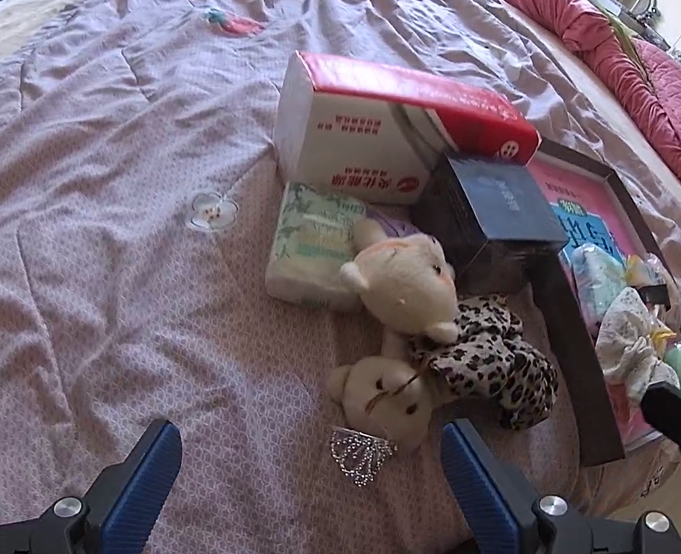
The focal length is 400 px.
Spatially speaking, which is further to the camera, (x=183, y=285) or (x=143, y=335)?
(x=183, y=285)

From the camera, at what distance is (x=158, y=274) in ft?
0.651

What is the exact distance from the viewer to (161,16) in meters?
0.356

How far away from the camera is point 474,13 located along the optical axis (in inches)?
24.76

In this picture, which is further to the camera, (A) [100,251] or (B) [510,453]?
(B) [510,453]

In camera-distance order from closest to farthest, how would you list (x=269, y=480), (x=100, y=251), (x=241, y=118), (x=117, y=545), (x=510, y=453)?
(x=117, y=545) → (x=269, y=480) → (x=100, y=251) → (x=510, y=453) → (x=241, y=118)

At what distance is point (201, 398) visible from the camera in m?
0.174

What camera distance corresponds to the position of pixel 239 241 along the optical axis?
0.230 m

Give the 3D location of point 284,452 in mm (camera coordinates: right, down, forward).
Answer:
(-26, 83, 175)

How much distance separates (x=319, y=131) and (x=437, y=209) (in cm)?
9.3

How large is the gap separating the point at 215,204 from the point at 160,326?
0.290 ft

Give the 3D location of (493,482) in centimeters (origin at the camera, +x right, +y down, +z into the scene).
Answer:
(3.7, 4.7, 8.0)

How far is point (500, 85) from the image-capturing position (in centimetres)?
47.0

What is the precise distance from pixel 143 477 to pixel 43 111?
298mm

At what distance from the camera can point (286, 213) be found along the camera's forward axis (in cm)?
22.6

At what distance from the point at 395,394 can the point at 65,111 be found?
0.309 m

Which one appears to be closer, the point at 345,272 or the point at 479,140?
the point at 345,272

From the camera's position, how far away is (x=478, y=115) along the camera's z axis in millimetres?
245

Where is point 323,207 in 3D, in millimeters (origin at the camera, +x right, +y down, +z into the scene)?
(-10, -41, 236)

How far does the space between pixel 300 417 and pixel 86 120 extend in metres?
0.261

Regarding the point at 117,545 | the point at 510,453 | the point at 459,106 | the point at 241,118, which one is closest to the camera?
the point at 117,545

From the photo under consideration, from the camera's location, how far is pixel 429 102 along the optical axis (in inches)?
9.19

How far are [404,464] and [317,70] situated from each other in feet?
0.748
